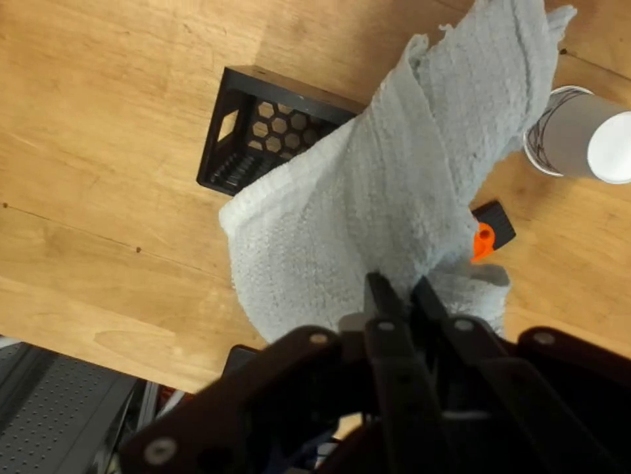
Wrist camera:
Which has the larger distance to the camera, pixel x=231, y=25 or pixel x=4, y=409? pixel x=4, y=409
i need the depth for pixel x=158, y=372 53.1 cm
What's the z-distance of pixel x=192, y=334 from the camera? 51.3 cm
Where along the depth axis is pixel x=468, y=300, counting from the camera? 16.6 cm
Let me know whether pixel x=144, y=37 is farther from the camera than 56 cm. no
Say how far pixel x=231, y=25 is from pixel x=158, y=372. 36.6 cm
Pixel x=236, y=417 closer than 5 cm to the lens? no
